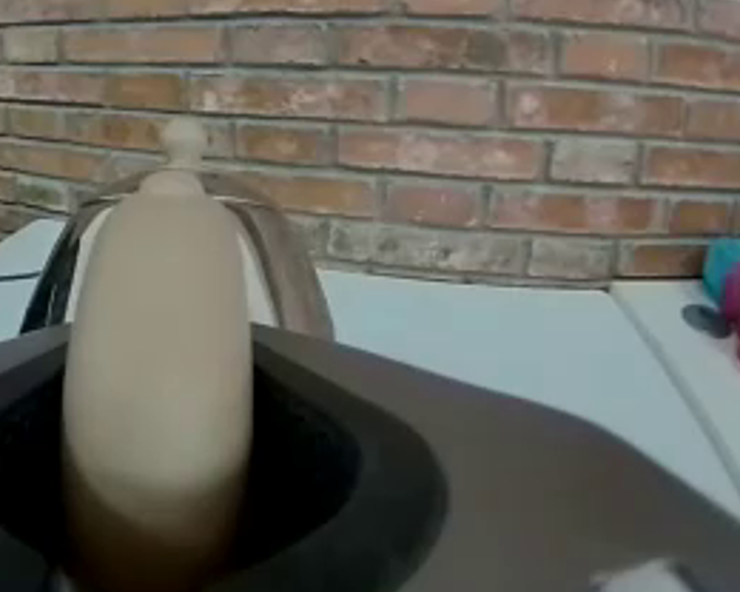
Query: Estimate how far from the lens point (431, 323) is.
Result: Looking through the camera, point (431, 323) is about 51.3 cm away.
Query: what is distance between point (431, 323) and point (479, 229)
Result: Straight-line distance, point (431, 323) to point (479, 229): 12.9 cm.
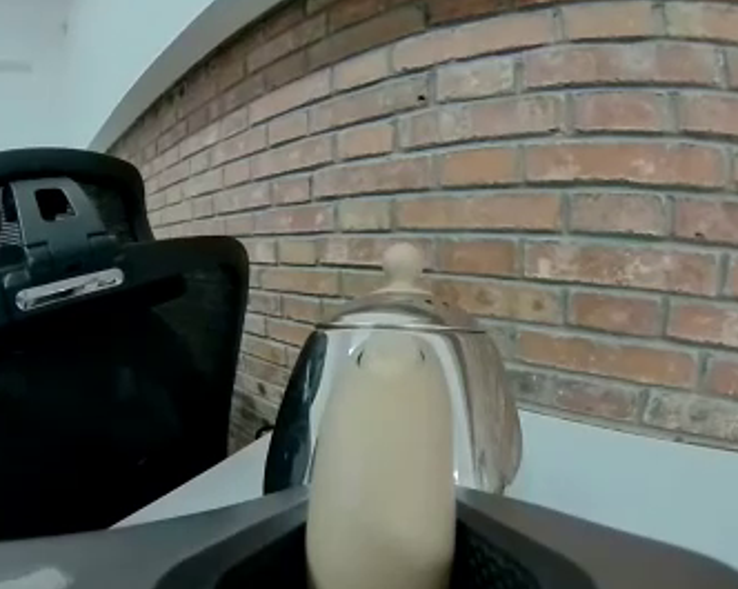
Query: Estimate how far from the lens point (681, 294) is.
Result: Looking through the camera, point (681, 294) is about 29.6 cm away.
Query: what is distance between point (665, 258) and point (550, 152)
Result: Straight-line distance, point (665, 258) to point (550, 152): 18.5 cm.
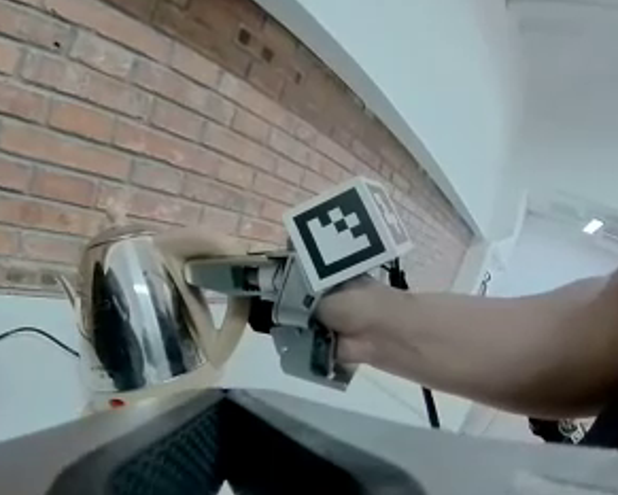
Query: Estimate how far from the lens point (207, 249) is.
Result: Looking through the camera, point (207, 249) is about 30.3 cm away.
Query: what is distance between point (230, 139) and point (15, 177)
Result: Straight-line distance, point (230, 139) to point (15, 177): 44.4 cm.
